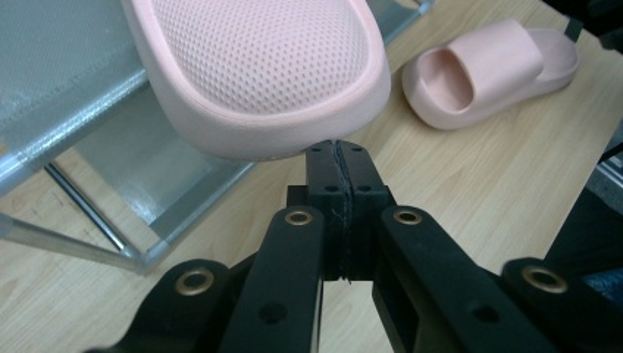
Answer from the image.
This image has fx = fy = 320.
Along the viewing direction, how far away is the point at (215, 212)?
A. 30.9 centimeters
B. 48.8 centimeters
A
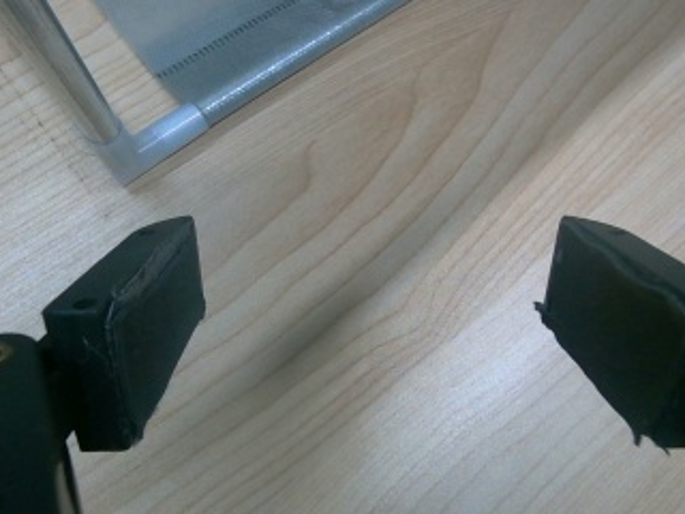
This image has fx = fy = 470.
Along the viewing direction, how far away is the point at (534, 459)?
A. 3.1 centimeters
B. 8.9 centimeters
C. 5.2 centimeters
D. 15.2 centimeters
D
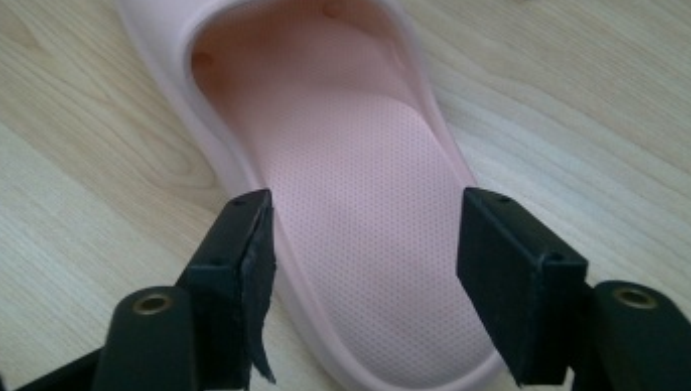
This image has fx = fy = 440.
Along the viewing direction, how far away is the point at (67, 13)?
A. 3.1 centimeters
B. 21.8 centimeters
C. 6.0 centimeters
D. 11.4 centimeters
B
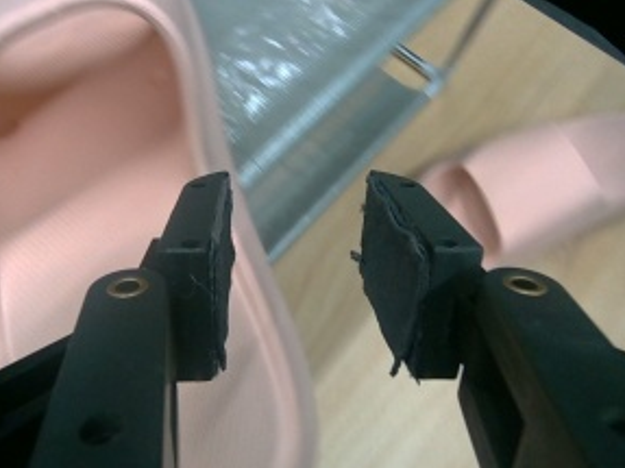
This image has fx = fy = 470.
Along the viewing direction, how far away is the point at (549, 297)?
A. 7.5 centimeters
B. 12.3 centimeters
A
